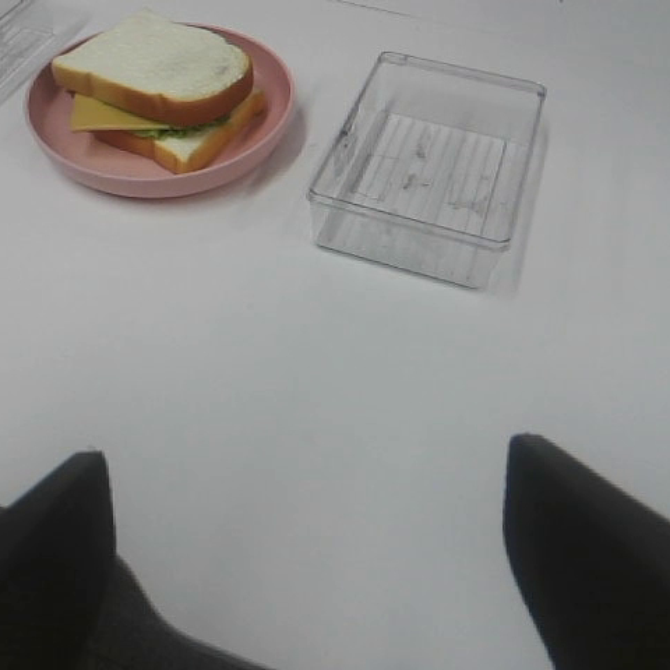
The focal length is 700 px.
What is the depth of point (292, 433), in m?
0.392
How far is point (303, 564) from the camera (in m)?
0.346
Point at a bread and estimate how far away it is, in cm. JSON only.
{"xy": [157, 69], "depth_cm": 51.6}
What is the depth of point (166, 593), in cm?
33.5
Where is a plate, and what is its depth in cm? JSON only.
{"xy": [90, 161], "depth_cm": 52.5}
